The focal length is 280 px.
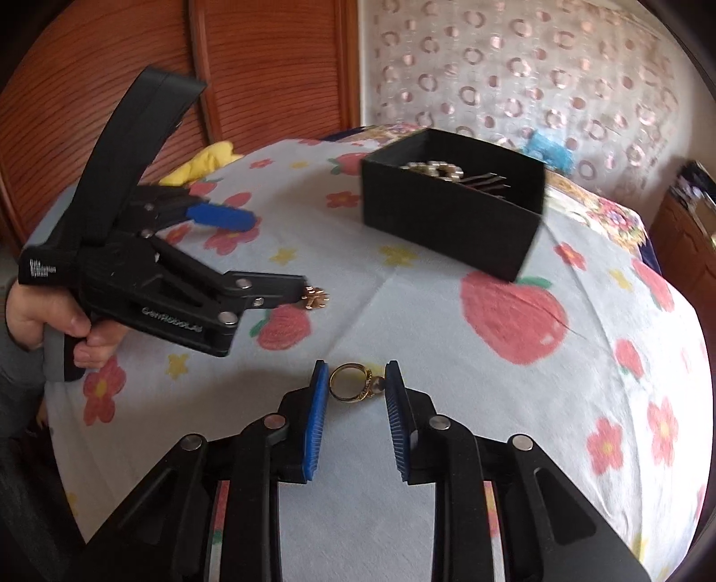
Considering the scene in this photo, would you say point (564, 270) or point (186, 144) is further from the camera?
point (186, 144)

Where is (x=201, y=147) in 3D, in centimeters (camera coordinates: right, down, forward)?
(-51.4, -51.0, 69.9)

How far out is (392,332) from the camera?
15.0cm

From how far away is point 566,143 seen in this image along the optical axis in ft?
4.061

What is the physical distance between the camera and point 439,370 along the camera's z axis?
0.134m

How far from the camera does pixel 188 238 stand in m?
0.225

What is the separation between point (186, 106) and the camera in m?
0.068

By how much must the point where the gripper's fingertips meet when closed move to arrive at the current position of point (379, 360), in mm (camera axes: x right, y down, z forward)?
(11, -6, 10)

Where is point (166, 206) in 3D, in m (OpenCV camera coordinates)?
(-0.122, -0.061, 0.139)

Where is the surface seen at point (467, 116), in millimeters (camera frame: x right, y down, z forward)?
(799, -1341, 1544)

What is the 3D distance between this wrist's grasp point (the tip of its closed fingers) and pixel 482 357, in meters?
0.067

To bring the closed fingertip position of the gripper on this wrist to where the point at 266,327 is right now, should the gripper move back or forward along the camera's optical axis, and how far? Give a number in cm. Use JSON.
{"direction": "forward", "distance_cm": 2.6}

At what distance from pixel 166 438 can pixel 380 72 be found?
95.54 inches

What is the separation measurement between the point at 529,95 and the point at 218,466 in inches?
85.16

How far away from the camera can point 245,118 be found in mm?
753

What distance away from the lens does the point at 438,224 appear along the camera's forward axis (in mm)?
175

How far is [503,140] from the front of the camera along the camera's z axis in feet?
4.992

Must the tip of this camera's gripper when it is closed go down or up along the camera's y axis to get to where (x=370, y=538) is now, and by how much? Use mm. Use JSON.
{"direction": "down", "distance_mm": 62}

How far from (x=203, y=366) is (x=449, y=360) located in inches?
5.40

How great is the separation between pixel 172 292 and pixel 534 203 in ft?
0.795

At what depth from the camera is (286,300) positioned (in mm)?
158

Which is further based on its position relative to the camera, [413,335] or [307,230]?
[307,230]

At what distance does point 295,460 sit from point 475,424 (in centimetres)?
8.9

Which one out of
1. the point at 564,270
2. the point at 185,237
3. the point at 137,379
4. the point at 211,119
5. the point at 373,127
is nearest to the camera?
the point at 137,379

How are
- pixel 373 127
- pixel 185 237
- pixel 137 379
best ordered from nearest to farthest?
pixel 137 379 → pixel 185 237 → pixel 373 127

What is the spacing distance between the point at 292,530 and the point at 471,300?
0.524ft

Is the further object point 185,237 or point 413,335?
point 185,237
